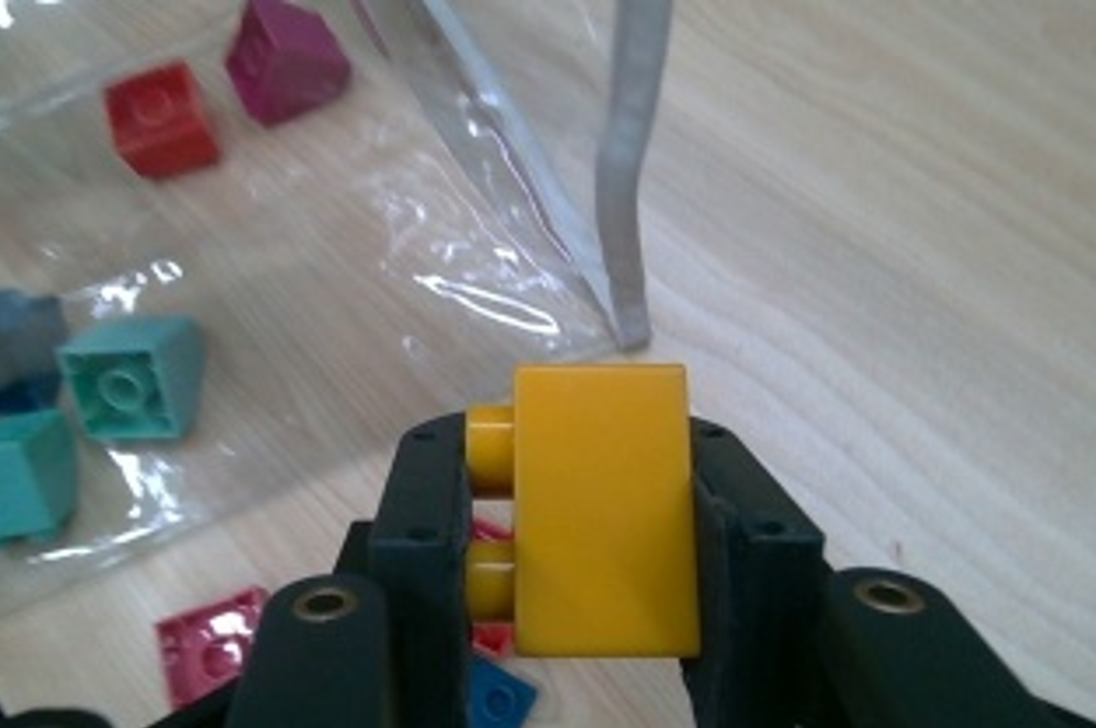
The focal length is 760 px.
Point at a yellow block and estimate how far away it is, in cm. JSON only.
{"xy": [600, 470], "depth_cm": 9.1}
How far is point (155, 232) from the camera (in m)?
0.28
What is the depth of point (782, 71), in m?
0.28
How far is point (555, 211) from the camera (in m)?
0.27
